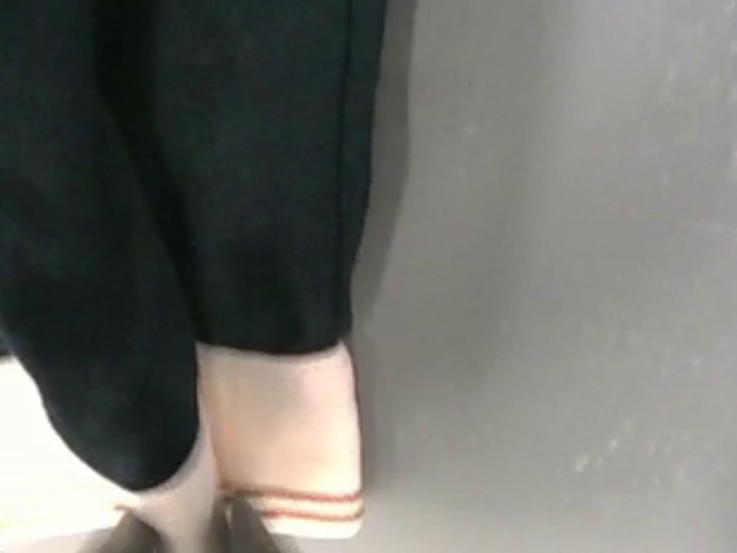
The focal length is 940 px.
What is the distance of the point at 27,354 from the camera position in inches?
4.57

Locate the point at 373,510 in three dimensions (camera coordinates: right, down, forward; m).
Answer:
(0.001, 0.039, 0.156)

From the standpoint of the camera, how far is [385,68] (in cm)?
11.9

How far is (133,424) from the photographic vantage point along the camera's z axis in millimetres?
120

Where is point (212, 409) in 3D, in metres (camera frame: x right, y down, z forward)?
(-0.023, 0.019, 0.134)

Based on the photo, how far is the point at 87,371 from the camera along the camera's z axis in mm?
117

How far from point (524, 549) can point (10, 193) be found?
0.322 feet

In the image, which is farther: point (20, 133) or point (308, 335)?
point (308, 335)

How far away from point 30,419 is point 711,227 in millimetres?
98

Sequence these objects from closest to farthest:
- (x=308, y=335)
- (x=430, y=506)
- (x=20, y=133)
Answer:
1. (x=20, y=133)
2. (x=308, y=335)
3. (x=430, y=506)

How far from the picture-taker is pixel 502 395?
0.140m

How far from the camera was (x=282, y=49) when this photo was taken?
11.2cm

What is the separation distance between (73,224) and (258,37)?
0.101 ft

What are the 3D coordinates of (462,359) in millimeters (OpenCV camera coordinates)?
(13, 12, 138)

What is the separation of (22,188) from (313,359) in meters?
0.046

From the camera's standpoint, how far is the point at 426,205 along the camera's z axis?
0.127 metres

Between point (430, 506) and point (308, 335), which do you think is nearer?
point (308, 335)

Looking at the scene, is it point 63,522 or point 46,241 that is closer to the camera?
point 46,241

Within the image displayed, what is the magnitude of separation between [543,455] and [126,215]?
0.072 meters

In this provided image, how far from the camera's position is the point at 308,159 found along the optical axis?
0.390ft

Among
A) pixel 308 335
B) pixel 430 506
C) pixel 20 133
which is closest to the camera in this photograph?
pixel 20 133

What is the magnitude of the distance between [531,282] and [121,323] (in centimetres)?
5.4

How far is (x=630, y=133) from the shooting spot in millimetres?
118
